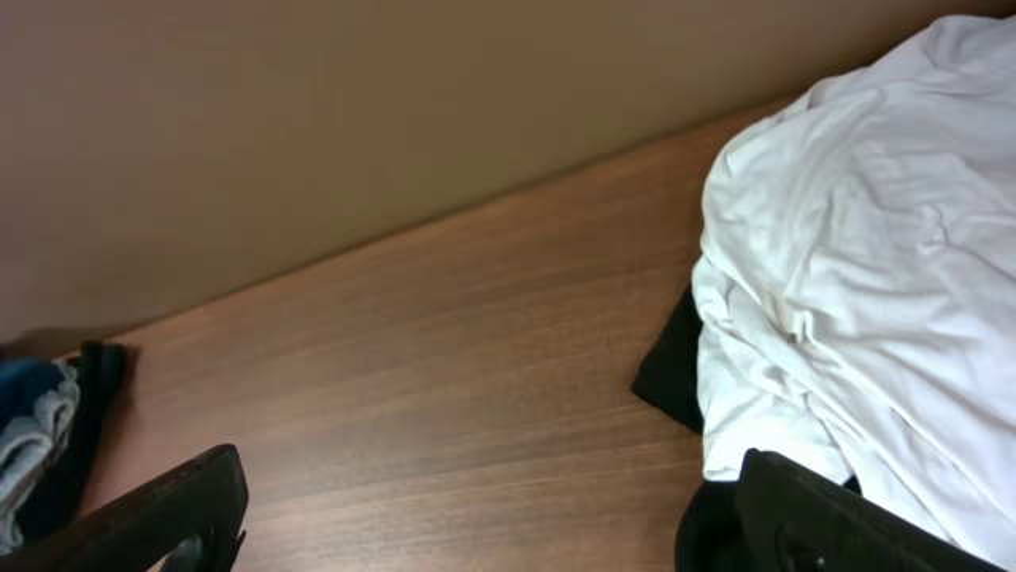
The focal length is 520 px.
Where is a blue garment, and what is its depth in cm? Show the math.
Pixel: (29, 375)
Endpoints: (31, 359), (31, 413)
Span in the image = 413 - 359 = 54 px
Physical span ~ 5.4 cm
Distance from the camera = focal length * physical span / span in the image = 520 * 5.4 / 54 = 52.0 cm
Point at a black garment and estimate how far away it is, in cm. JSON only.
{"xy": [48, 510], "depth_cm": 49.9}
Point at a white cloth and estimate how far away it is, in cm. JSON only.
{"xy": [854, 275], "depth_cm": 30.7}
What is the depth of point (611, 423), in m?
0.34
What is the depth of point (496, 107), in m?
0.39
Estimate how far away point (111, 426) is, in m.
0.54
